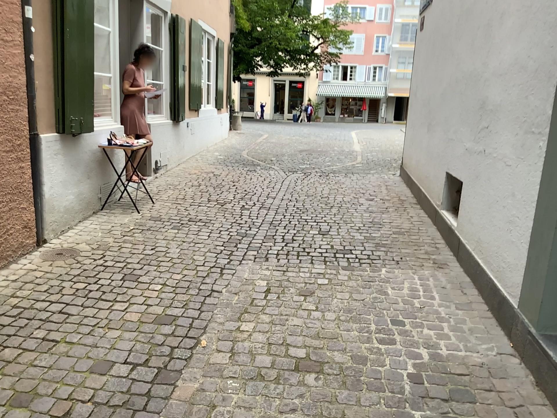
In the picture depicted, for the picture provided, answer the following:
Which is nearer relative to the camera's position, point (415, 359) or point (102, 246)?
point (415, 359)

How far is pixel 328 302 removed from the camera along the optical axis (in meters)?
2.97

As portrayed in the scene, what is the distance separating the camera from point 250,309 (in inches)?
113

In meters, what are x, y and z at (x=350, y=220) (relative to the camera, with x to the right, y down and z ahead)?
(0.80, 0.11, 4.82)

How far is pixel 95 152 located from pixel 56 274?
1.64 metres

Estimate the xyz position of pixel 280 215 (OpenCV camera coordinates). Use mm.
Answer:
(72, 67, 4941)

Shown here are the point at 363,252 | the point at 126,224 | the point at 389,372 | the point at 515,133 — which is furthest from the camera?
the point at 126,224

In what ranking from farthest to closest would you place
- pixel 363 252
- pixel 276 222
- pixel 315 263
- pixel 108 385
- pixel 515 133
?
pixel 276 222
pixel 363 252
pixel 315 263
pixel 515 133
pixel 108 385

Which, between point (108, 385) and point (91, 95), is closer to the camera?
point (108, 385)

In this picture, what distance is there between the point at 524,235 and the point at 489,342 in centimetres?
63

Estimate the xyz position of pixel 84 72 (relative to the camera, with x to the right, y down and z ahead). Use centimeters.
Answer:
(-161, -117, 393)

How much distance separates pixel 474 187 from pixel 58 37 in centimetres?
344

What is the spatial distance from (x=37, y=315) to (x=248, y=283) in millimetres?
1326

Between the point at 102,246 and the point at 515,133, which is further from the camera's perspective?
the point at 102,246

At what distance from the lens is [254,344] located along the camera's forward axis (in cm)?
248

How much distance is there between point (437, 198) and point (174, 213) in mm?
2718

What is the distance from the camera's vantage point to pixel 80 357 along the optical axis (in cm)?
231

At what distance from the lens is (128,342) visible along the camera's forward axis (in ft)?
8.09

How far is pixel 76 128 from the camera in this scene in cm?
401

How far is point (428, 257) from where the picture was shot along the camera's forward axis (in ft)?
12.6

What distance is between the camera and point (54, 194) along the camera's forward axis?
3805mm

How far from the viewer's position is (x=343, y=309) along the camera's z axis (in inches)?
114

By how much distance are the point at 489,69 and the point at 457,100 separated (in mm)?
855
